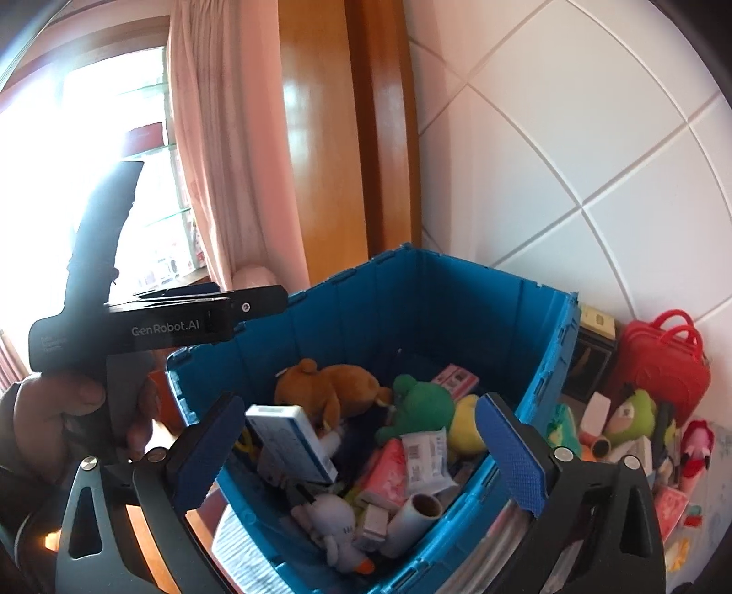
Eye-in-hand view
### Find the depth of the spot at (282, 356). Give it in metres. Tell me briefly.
Around 0.464 meters.

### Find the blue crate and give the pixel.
(458, 293)

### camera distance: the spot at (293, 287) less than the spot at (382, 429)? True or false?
false

